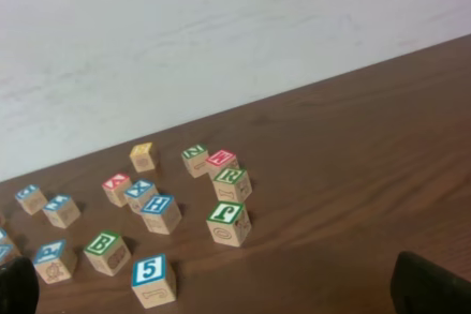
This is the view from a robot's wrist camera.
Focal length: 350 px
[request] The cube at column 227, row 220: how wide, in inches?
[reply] Just about 1.6 in.
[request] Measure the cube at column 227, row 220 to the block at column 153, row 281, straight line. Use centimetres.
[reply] Roughly 8.6 cm.
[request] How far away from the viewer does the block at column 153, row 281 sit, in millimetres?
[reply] Close to 289 mm.
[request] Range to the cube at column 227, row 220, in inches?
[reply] I'd say 12.8 in.
